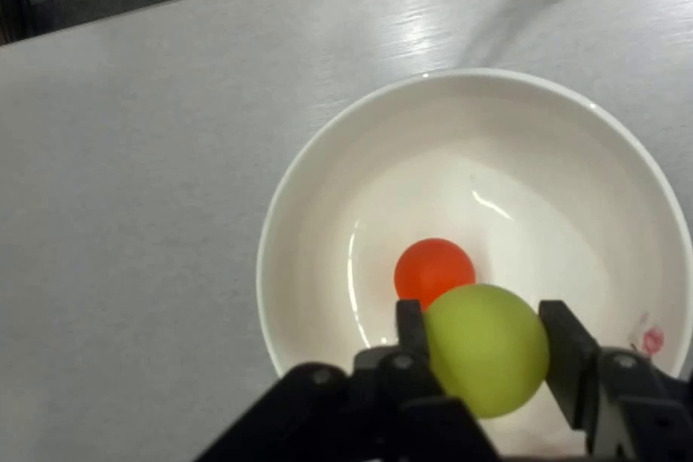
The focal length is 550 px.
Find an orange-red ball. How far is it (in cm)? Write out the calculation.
Location: (435, 267)
Opposite edges: (396, 289), (464, 252)
Apparent size = √((464 - 396)² + (289 - 252)²) = 77 px
True size ≈ 3.8 cm
Depth = focal length × true size / apparent size = 550 × 3.8 / 77 = 27.1 cm
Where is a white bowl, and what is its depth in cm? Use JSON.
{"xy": [479, 158], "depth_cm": 27.1}
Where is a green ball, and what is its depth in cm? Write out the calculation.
Location: (482, 323)
Opposite edges: (450, 290), (524, 403)
Apparent size = √((524 - 450)² + (403 - 290)²) = 135 px
True size ≈ 3.9 cm
Depth = focal length × true size / apparent size = 550 × 3.9 / 135 = 15.9 cm
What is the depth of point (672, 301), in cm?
21.4
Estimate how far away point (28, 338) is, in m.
0.369
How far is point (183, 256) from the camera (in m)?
0.338
